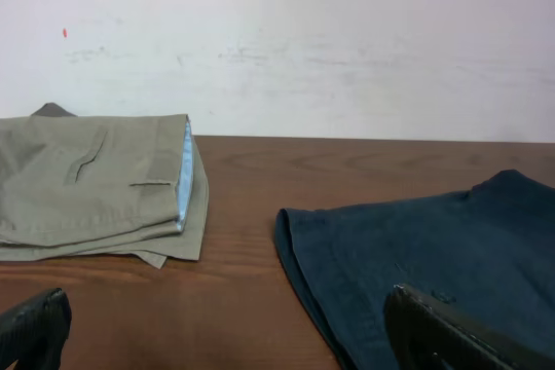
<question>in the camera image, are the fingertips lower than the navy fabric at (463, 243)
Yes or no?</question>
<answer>yes</answer>
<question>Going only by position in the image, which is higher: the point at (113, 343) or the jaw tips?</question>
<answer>the jaw tips</answer>
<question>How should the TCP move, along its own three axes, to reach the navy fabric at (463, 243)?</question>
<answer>right 0.258m; down 0.144m; forward 0.229m</answer>
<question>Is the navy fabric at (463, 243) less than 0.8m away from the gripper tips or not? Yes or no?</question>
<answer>yes</answer>
